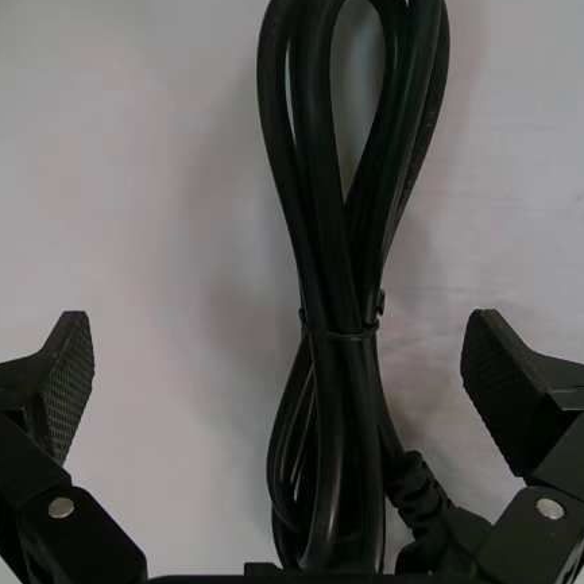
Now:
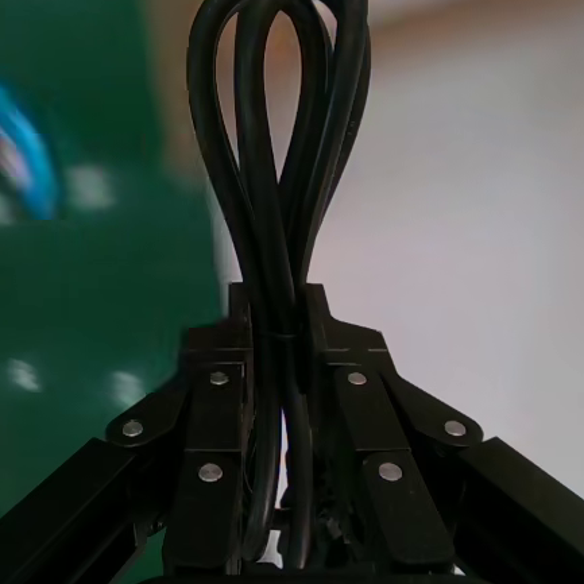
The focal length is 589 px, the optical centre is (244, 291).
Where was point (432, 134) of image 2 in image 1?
out of view
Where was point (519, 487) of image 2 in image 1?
on the gripper
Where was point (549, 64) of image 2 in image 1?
out of view
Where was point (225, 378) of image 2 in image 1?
on the gripper
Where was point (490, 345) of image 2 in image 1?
out of view
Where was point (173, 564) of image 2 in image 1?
on the gripper
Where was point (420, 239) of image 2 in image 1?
out of view
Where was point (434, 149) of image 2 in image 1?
out of view
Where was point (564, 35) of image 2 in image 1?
out of view
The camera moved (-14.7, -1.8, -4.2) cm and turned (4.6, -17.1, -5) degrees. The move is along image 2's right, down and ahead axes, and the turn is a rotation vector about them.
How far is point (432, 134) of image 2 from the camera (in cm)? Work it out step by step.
Match in image 1: out of view, so can't triangulate
Estimated depth ~ 27.3 cm
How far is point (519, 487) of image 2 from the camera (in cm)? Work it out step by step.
Match in image 1: it moves with the camera, so can't triangulate
Estimated depth ~ 8.9 cm
